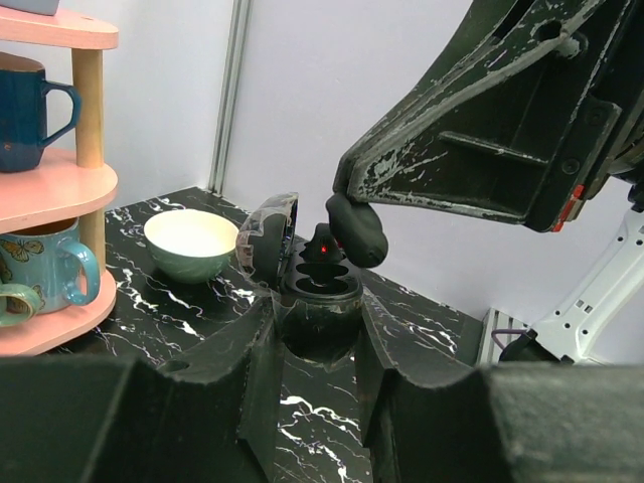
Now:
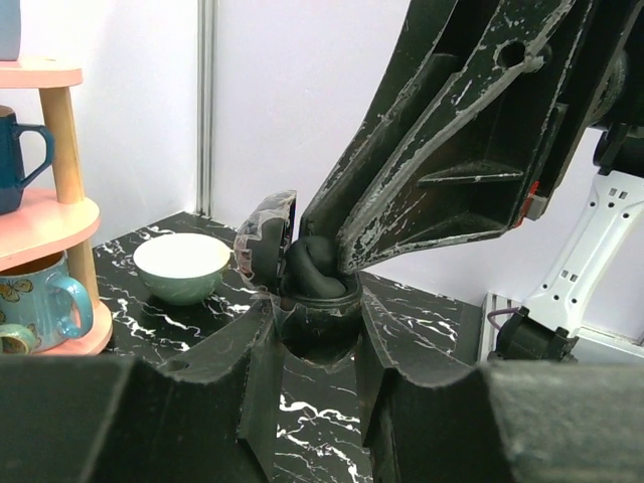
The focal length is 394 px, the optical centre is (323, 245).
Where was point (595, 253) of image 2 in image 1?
[614, 286]
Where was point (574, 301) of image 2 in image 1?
[584, 332]
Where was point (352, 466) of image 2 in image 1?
[342, 467]
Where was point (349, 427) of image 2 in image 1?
[342, 427]
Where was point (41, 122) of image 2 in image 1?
[70, 82]
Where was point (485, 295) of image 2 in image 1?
[487, 310]
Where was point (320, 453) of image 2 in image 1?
[311, 450]
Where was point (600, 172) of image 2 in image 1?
[633, 208]
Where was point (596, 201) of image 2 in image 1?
[624, 237]
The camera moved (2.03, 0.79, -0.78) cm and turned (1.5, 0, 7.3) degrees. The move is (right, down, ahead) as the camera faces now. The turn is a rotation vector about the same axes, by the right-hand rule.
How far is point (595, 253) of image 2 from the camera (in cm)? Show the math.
Same point in image 1: (614, 286)
Lens distortion: small
With the camera's turn undone = (614, 286) rotated by (-1.5, 0, -7.3) degrees = (618, 259)
Shift in x = 618 - 595 = 23 px
Pixels from centre = 618 - 323 = 295 px
Depth = (focal length * move right - pixels from centre * move ahead) / shift = (394 * 2.03 - 295 * (-0.78)) / 23 = (799.82 - (-230.1)) / 23 = 1029.92 / 23 = 44.8 cm
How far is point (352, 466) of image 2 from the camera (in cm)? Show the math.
Same point in image 1: (342, 467)
Lens distortion: small
With the camera's turn undone = (342, 467) rotated by (-1.5, 0, -7.3) degrees = (371, 476)
Shift in x = 371 - 352 = 19 px
Pixels from centre = 371 - 323 = 48 px
Depth = (focal length * move right - pixels from centre * move ahead) / shift = (394 * 2.03 - 48 * (-0.78)) / 19 = (799.82 - (-37.44)) / 19 = 837.26 / 19 = 44.1 cm
